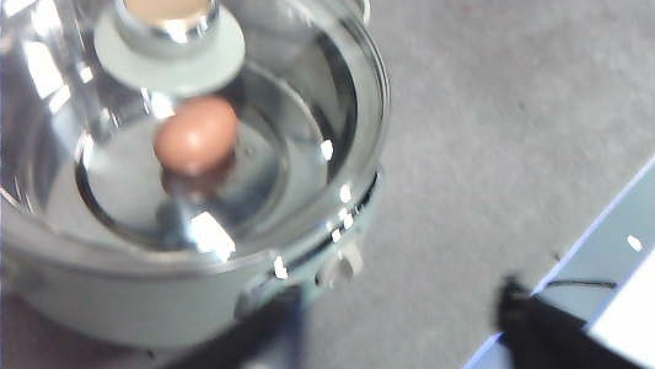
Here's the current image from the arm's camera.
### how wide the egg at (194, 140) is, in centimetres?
4.2cm

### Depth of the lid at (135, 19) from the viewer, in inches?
10.1in

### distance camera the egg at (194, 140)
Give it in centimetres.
36.5cm

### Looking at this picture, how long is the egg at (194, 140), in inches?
2.4in

